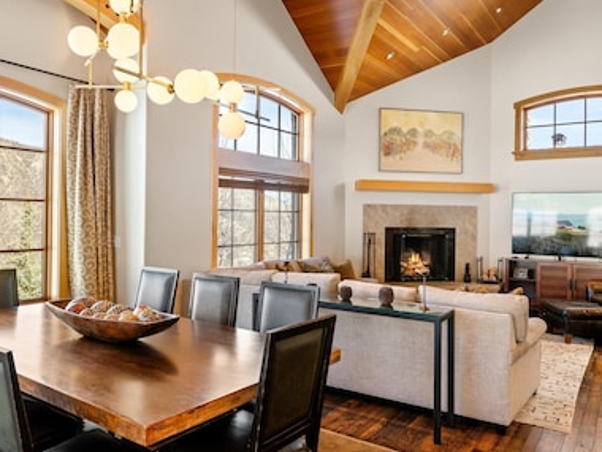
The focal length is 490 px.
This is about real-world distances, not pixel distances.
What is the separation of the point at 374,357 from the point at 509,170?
541cm

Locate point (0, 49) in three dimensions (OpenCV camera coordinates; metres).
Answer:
(-2.35, -1.38, 3.85)

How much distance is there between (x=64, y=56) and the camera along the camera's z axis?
431cm

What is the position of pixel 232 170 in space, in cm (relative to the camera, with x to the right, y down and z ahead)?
(-78, -63, 559)

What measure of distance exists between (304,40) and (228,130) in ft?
13.7

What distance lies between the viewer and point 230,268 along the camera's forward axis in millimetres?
4892

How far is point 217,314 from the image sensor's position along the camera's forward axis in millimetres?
3146

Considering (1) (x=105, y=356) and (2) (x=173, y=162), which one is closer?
(1) (x=105, y=356)

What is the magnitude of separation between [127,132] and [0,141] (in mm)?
1017

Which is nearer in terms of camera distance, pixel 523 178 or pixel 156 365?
pixel 156 365

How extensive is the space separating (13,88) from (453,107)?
248 inches

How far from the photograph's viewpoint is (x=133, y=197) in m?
4.57

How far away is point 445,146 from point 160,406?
7109mm

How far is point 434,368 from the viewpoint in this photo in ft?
10.4

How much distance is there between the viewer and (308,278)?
13.3ft

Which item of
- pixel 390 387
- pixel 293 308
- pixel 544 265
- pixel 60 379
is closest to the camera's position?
pixel 60 379

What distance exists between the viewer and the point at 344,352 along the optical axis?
380cm

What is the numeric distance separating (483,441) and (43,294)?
3.81m

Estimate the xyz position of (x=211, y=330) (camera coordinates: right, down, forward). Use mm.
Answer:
(-495, 580, 2731)

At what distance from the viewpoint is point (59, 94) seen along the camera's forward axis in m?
4.29

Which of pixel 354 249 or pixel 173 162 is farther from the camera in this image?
pixel 354 249

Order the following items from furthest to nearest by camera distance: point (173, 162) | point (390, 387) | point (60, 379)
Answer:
1. point (173, 162)
2. point (390, 387)
3. point (60, 379)

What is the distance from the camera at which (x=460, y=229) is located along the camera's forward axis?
7.92 meters
